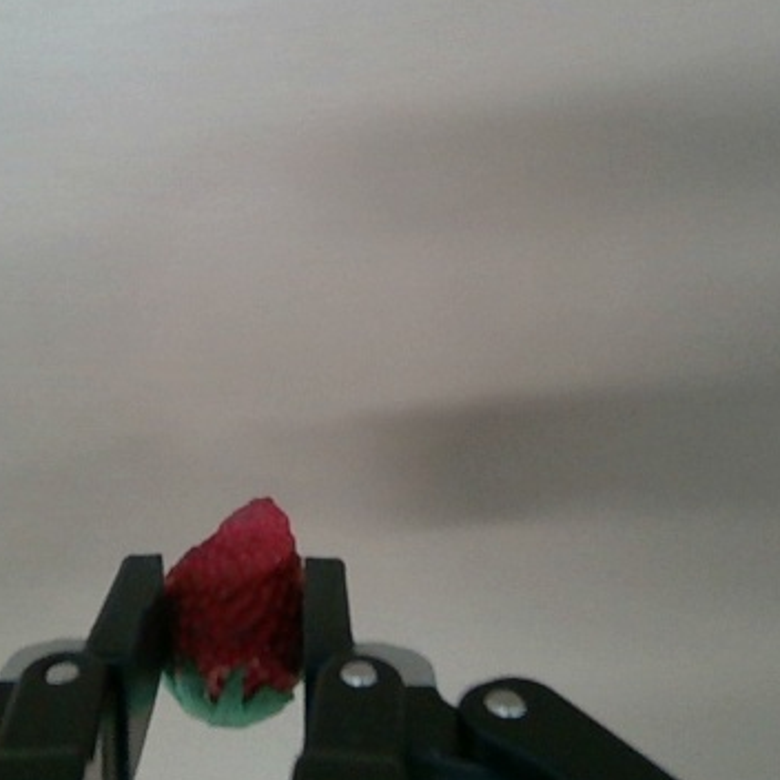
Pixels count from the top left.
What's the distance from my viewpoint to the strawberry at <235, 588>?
Approximately 139 mm
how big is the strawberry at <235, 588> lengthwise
Approximately 35 mm
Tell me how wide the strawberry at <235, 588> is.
Approximately 21 mm
